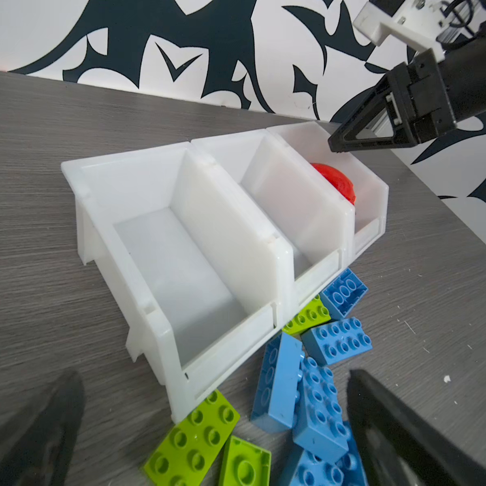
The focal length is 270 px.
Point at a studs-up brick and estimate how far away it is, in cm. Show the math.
Location: (179, 463)
Edge pixels: (173, 427), (214, 459)
Apparent span = √((214 − 173)² + (459 − 427)²) = 52 px
True span ≈ 3.2 cm
Distance from the camera = focal length × true span / apparent span = 270 × 3.2 / 52 = 16.6 cm
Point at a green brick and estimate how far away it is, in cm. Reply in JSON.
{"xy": [246, 459], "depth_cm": 18.7}
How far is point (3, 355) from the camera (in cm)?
18.5
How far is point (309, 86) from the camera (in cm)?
62.5
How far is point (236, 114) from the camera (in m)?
0.526
